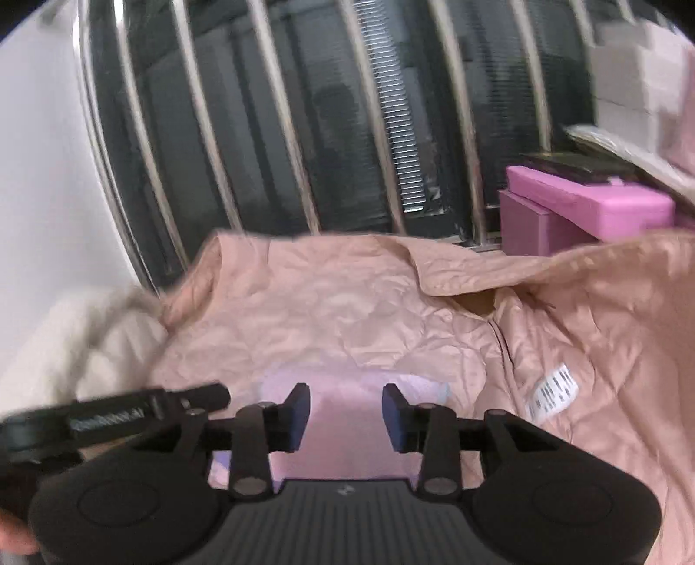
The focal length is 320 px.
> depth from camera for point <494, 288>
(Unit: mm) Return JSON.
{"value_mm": 286}
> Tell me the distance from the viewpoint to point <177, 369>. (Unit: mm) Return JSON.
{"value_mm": 366}
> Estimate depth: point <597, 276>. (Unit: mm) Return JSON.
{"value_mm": 205}
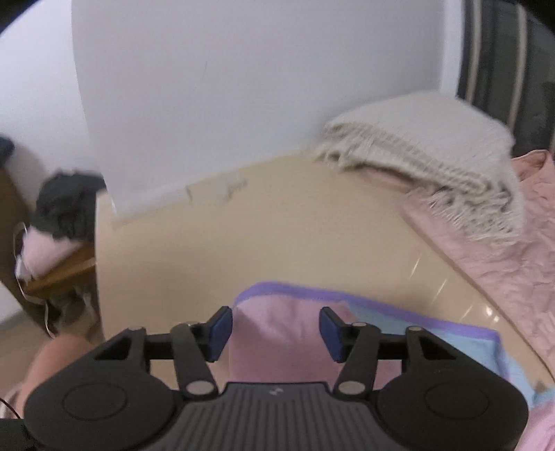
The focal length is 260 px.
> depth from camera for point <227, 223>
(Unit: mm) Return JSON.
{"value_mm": 296}
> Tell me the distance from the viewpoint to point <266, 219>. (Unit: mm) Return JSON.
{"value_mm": 303}
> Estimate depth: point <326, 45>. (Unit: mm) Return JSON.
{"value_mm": 354}
